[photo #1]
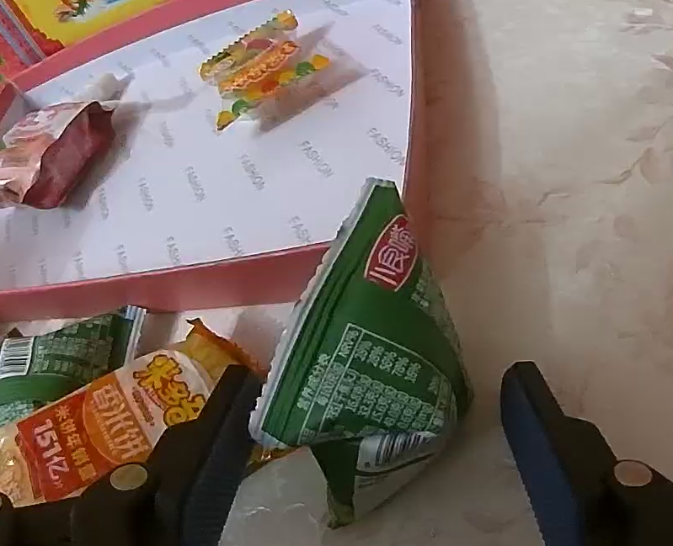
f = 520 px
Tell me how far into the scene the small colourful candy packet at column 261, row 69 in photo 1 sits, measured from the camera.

~0.190 metres

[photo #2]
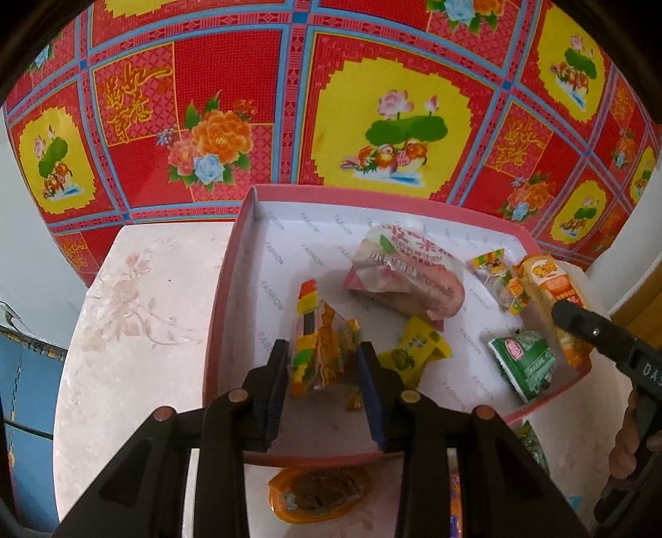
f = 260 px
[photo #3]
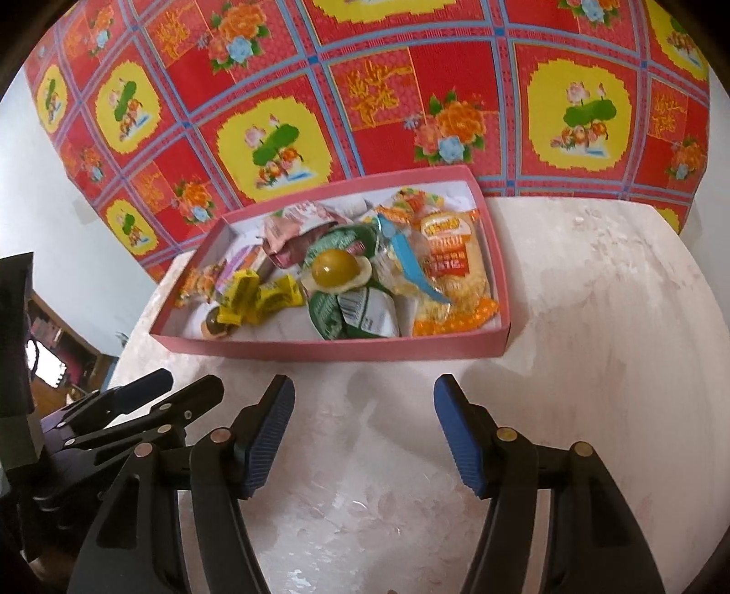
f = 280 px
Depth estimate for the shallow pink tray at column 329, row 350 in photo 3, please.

~0.154 metres

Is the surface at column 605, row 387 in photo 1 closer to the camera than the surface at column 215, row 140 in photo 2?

yes

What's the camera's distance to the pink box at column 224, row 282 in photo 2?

~0.125 metres

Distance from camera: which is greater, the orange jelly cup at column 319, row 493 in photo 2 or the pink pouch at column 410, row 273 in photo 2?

the pink pouch

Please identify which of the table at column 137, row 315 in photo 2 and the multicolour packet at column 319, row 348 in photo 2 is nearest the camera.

the multicolour packet

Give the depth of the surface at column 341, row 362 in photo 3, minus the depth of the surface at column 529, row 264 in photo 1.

0.028 metres

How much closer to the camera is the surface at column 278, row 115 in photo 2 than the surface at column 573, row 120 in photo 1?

0.025 metres

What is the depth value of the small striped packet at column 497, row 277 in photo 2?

~0.168 metres

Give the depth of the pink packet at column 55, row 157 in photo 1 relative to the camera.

~0.215 metres

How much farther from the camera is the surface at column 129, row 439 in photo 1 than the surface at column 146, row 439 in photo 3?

0.040 metres

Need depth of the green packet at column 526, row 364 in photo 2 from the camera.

~0.115 metres

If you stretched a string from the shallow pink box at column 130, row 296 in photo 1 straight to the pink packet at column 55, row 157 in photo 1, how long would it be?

~0.101 metres

